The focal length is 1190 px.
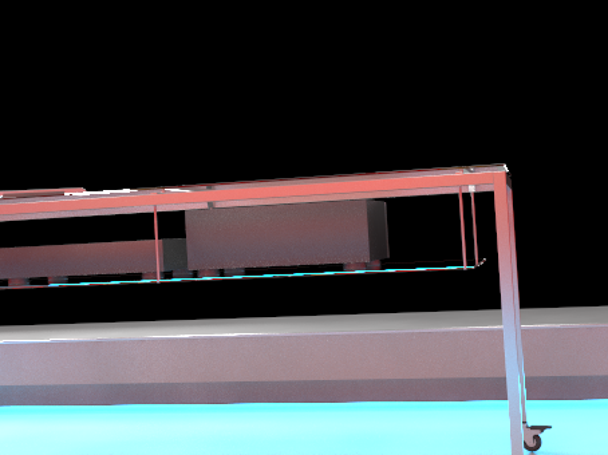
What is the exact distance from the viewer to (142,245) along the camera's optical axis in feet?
9.28

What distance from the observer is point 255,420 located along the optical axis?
369 centimetres

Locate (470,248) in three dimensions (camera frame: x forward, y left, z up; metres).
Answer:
(4.54, -0.62, -0.08)

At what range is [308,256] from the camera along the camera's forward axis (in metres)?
2.76

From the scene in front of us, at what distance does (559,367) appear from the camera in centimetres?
370

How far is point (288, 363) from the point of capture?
3.86 m

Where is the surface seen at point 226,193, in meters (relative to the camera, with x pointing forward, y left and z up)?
(2.63, 0.17, 0.08)

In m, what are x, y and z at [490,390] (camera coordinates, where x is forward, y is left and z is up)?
(3.94, -0.59, -0.52)

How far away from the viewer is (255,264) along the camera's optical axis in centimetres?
278

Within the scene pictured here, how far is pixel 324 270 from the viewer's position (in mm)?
2742

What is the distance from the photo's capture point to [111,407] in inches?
162

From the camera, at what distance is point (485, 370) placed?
374 cm

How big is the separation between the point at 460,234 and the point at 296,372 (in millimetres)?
1022
